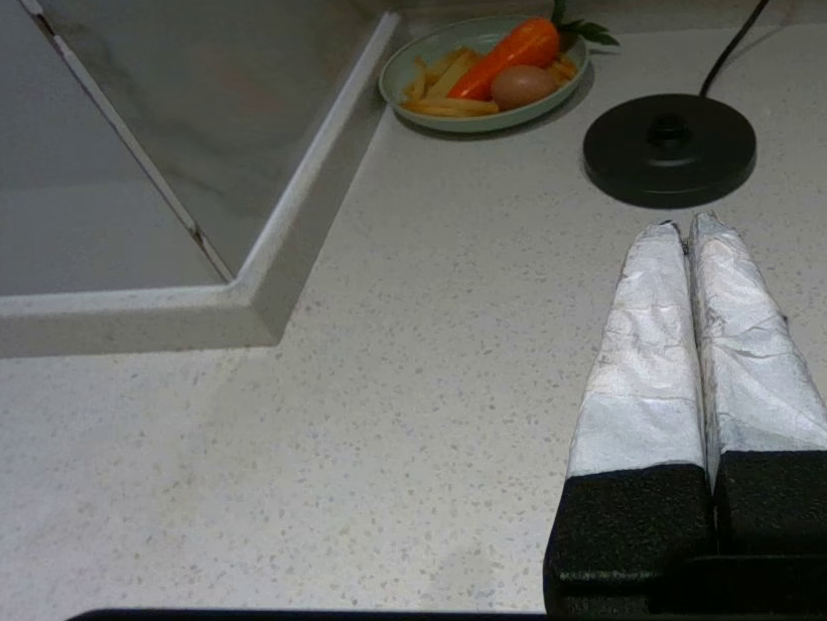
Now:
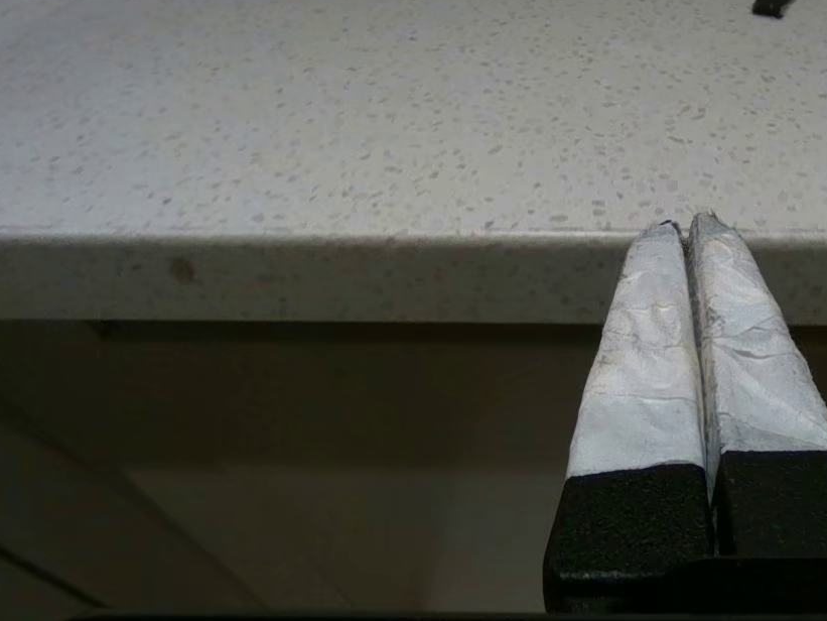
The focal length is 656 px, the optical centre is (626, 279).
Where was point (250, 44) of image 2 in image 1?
[377, 414]
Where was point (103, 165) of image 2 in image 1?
[307, 562]
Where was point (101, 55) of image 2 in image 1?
[275, 432]
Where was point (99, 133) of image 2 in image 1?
[295, 526]
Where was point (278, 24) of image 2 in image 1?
[393, 388]
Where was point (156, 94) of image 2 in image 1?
[324, 479]
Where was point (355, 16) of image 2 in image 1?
[447, 376]
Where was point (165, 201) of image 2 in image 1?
[356, 598]
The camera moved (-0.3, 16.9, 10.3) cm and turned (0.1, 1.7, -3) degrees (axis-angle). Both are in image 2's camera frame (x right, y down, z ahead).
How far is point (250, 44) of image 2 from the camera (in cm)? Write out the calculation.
Same point in image 1: (377, 414)
Lens distortion: small
With the camera's turn undone = (377, 414) rotated by (-0.1, -1.7, 3) degrees = (348, 403)
Shift in y = 403 - 44 = 359 px
Pixels from centre = 403 - 279 = 124 px
Depth = (focal length · move down - pixels from centre · move ahead) / shift = (656 · 16.9 - 124 · 10.3) / 359 = (11086.4 - 1277.2) / 359 = 9809.2 / 359 = 27.3 cm
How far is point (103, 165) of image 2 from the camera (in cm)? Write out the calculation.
Same point in image 1: (307, 562)
Lens distortion: too large to triangulate
Depth ≈ 21.2 cm
